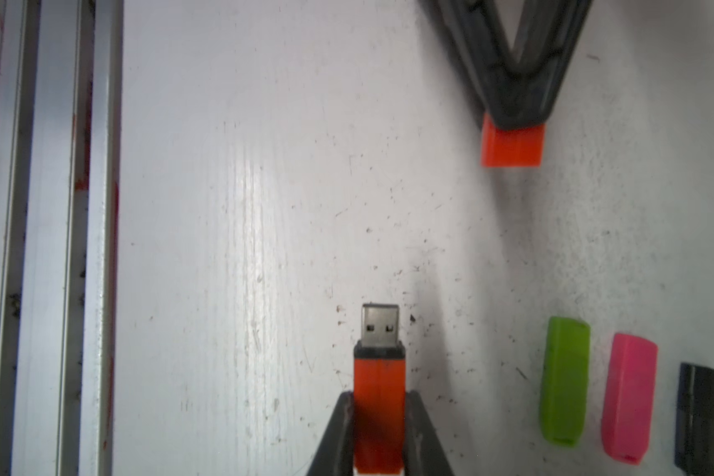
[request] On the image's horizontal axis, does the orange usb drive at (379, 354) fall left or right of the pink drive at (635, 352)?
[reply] left
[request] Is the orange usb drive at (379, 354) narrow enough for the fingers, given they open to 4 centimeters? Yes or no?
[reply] yes
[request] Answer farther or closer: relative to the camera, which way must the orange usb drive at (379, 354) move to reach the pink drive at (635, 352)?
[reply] farther
